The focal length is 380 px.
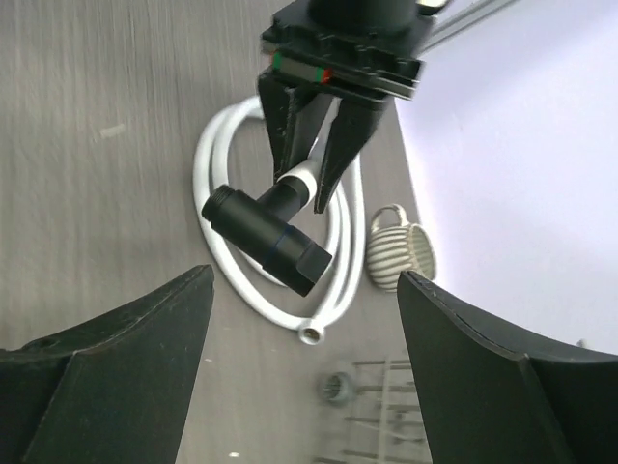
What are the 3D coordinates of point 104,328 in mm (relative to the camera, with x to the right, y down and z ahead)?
(-46, 21, 83)

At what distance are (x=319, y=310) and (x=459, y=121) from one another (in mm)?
546

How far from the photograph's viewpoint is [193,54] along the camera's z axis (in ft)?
1.258

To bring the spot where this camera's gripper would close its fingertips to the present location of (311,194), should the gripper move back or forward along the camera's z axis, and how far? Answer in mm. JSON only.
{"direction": "forward", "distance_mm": 70}

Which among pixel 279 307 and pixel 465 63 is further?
pixel 465 63

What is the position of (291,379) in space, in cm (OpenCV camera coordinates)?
(-1.9, 14.9, 37.9)

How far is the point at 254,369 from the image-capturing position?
1.137 feet

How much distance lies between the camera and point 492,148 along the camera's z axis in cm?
71.2

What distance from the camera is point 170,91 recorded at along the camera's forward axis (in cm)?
35.0

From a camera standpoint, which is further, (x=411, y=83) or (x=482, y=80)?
(x=482, y=80)

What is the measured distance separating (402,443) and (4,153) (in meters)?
0.504

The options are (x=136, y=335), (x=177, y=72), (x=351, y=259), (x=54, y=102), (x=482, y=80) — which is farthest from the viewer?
(x=482, y=80)

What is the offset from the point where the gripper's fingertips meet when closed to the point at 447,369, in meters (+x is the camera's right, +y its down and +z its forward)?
(0.037, 0.016, -0.057)

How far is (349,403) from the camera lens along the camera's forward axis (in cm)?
37.9

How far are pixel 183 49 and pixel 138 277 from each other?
0.235 metres

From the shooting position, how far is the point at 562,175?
25.09 inches

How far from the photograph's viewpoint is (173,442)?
0.108 metres

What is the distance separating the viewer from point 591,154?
2.015 feet

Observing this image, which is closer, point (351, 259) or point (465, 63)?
point (351, 259)

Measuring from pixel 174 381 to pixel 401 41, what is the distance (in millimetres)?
176

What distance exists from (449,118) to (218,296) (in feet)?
2.095

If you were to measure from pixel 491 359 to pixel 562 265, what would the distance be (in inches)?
26.74

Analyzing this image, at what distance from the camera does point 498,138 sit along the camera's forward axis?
0.707 m

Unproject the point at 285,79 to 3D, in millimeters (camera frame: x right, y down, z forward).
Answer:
(-13, -76, 190)

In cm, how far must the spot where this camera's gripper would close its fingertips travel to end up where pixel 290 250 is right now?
2.5

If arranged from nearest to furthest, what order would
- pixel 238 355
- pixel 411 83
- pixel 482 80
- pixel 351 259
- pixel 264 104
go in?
1. pixel 411 83
2. pixel 264 104
3. pixel 238 355
4. pixel 351 259
5. pixel 482 80

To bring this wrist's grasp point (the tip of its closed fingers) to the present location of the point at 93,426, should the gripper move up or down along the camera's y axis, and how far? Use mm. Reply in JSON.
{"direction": "down", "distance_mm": 18}
